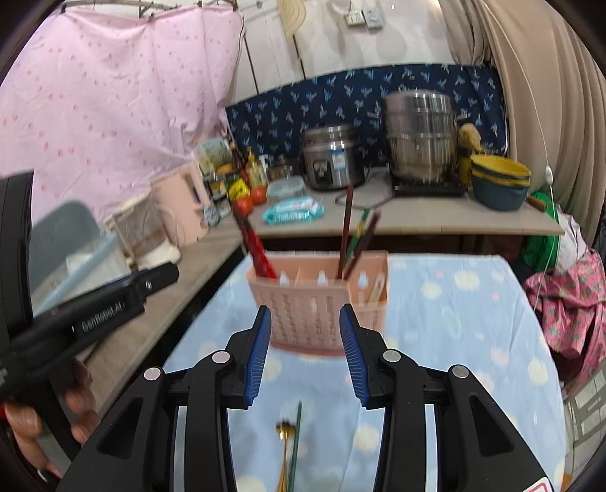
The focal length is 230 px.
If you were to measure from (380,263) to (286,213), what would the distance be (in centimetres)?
48.2

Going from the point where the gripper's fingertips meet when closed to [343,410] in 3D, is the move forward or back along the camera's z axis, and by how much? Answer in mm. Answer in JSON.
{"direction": "forward", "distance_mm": 129}

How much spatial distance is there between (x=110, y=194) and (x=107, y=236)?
9.56 inches

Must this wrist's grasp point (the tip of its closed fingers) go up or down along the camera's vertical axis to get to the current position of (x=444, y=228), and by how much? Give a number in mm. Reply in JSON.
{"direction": "up", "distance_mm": 108}

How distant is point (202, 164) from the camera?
1.048 meters

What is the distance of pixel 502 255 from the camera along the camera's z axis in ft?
2.069

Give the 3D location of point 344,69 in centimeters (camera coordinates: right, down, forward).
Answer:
(20.3, -94.1, 90.8)

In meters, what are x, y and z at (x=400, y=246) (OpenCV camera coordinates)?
(0.286, -0.022, 0.663)

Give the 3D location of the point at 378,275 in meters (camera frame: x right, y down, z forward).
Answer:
(0.104, 0.029, 0.319)

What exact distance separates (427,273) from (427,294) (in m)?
0.067

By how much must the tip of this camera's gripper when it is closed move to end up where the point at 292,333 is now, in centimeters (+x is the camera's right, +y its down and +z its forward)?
(-1.9, 8.1, 20.6)

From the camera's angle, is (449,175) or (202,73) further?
(202,73)

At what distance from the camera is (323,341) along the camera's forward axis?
1.077ft

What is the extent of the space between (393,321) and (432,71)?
1.087m

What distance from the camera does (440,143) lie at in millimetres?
612

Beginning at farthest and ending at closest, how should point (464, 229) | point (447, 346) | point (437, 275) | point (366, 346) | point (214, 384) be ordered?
point (464, 229) > point (437, 275) > point (447, 346) > point (366, 346) > point (214, 384)

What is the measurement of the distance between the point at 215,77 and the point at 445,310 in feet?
4.462

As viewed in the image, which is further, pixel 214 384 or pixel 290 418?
pixel 290 418

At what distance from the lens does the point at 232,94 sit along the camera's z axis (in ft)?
3.589

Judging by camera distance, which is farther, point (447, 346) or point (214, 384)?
point (447, 346)

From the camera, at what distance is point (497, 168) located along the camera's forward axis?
596 millimetres

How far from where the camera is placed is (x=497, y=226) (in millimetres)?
497

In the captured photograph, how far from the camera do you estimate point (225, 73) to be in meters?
0.938

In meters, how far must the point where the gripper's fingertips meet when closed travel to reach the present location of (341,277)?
0.197

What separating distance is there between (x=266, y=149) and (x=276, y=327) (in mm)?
1127

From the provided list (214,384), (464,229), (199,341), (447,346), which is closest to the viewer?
(214,384)

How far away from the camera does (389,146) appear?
736 mm
